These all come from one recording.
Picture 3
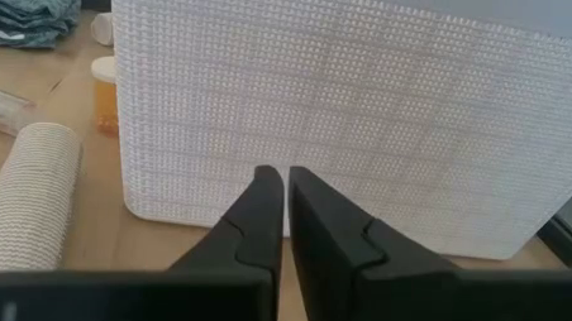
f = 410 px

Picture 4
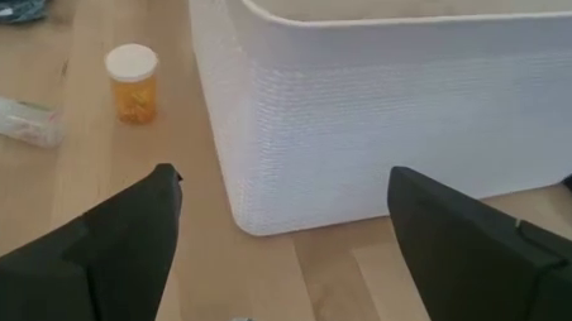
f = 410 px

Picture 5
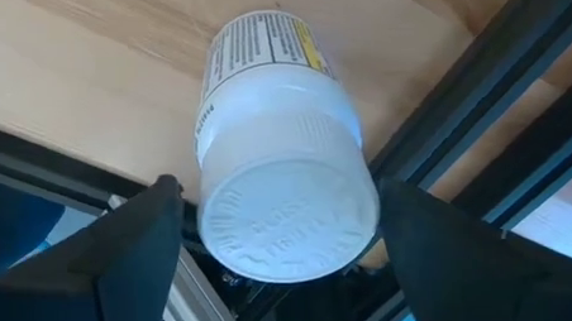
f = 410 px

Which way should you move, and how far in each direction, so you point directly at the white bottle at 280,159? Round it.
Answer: 0 centimetres left and 2 centimetres up.
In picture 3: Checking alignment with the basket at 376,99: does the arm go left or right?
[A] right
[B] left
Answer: [A]
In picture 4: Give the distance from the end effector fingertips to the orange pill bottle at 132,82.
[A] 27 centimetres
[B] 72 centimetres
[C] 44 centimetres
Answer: [A]
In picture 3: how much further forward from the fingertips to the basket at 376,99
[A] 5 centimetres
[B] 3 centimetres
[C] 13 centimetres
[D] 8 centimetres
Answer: [C]
